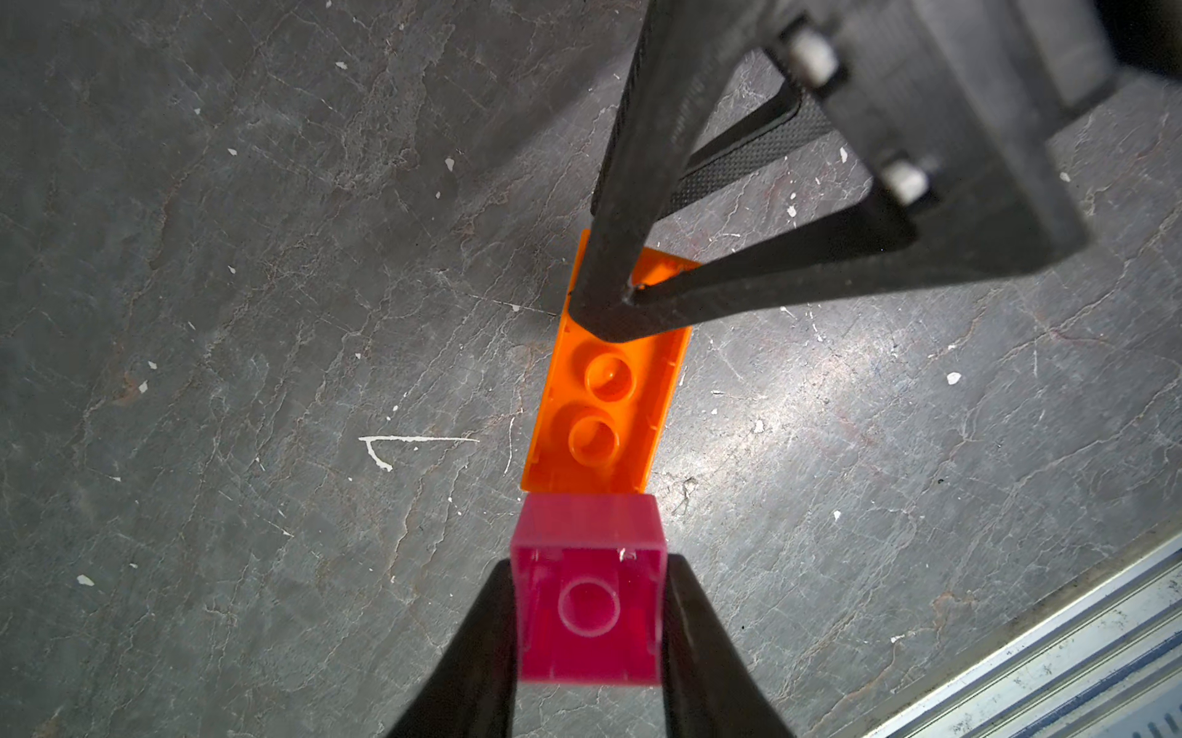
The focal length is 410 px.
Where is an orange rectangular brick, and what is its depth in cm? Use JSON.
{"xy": [602, 409], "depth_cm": 10.6}
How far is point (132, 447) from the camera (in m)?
0.243
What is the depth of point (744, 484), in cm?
24.3
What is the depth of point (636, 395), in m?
0.105
